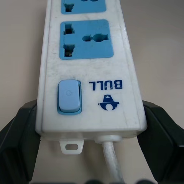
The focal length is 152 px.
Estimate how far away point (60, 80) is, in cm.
8.6
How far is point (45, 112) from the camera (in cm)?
7.8
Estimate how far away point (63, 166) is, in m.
0.098
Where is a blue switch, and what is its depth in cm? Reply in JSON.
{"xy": [69, 96], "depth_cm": 7.8}
